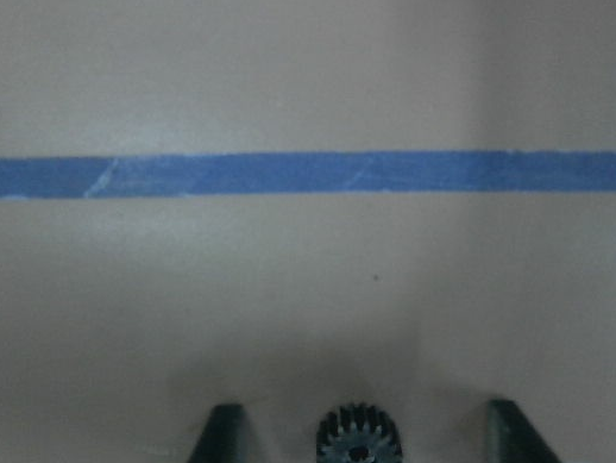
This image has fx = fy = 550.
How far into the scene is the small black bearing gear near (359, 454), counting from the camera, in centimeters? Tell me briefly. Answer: The range from the camera to the small black bearing gear near (359, 454) is 14.3 cm.
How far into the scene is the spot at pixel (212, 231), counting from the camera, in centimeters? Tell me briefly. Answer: The range from the camera to the spot at pixel (212, 231) is 13.8 cm.
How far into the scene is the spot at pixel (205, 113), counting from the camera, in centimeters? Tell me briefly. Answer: The range from the camera to the spot at pixel (205, 113) is 13.2 cm.
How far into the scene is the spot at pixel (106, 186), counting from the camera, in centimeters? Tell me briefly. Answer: The range from the camera to the spot at pixel (106, 186) is 13.6 cm.
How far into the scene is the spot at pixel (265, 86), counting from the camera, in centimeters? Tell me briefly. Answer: The range from the camera to the spot at pixel (265, 86) is 13.1 cm.
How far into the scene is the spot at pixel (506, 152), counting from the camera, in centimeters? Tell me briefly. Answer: The range from the camera to the spot at pixel (506, 152) is 13.4 cm.
